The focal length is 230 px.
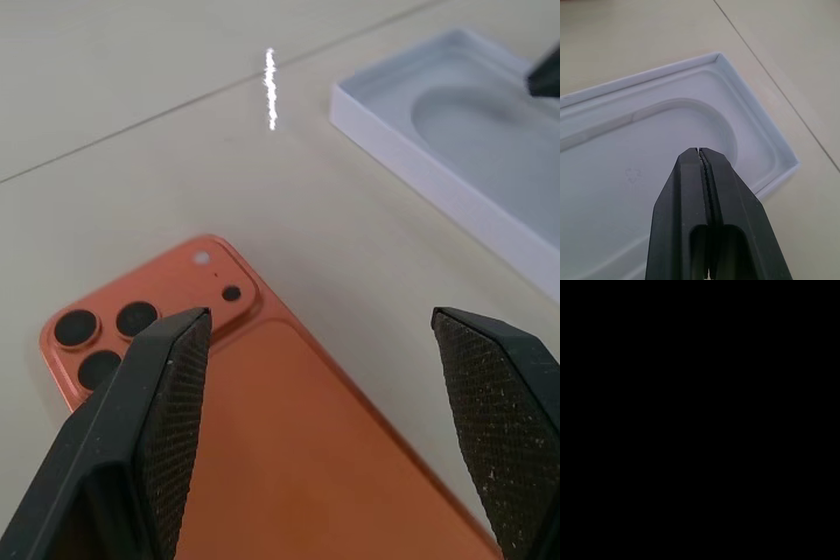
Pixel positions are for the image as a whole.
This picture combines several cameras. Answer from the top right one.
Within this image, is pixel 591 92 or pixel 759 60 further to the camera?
pixel 759 60

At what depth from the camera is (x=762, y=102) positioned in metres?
0.19

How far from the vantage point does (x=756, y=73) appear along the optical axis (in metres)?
0.21

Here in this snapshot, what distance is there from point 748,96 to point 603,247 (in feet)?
0.46

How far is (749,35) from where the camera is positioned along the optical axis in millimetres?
230

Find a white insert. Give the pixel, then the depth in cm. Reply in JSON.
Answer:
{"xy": [612, 186], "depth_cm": 11.4}

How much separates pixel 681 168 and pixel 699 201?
1.4 cm

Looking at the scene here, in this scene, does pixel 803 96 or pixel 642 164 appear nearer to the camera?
pixel 642 164

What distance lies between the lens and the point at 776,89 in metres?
0.21

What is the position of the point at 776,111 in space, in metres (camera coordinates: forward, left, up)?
(0.196, -0.063, 0.024)

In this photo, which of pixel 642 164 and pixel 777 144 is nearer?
pixel 642 164

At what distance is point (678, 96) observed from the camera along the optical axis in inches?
6.29

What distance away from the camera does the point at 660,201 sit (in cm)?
6.7

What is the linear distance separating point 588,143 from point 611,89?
37 mm

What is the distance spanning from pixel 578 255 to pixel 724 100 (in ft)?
0.44

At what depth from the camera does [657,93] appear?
154 mm

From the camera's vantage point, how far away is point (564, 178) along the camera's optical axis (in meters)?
0.11

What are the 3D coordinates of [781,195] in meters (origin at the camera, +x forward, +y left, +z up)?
(0.160, -0.054, -0.037)
